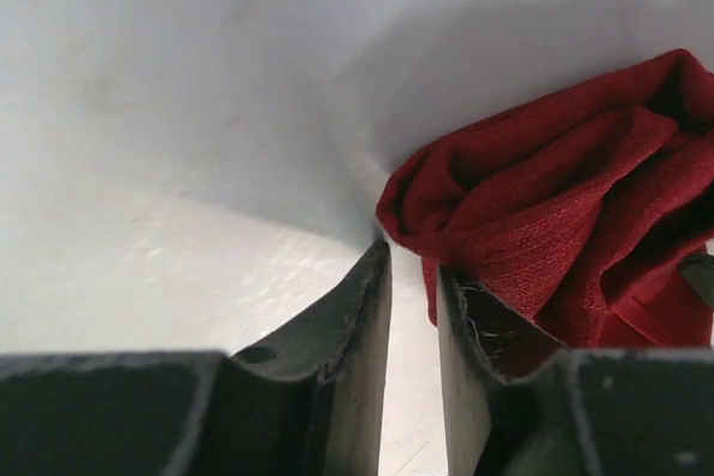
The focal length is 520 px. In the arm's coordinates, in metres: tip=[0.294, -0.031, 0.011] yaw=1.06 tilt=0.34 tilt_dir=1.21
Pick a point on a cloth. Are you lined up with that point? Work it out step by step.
Cloth: pixel (564, 199)
Spot straight below the gripper: (405, 243)
Error right in the picture: about 0.031 m
Error up in the picture: about 0.032 m
Picture right, in the arm's axes = (cos(yaw), sin(yaw)) = (cos(1.06), sin(1.06)) = (0.489, 0.872)
Picture up, in the arm's axes = (-sin(yaw), cos(yaw)) = (-0.872, 0.489)
Move = error right * picture right + error up * picture up = 0.031 * (0.489, 0.872) + 0.032 * (-0.872, 0.489) = (-0.013, 0.043) m
Goal = tip + move = (0.294, -0.031) + (-0.013, 0.043) = (0.281, 0.012) m
Distance to move = sqrt((-0.013)^2 + 0.043^2) = 0.045 m
Lined up (within 0.02 m)? 0.045 >= 0.02, so no
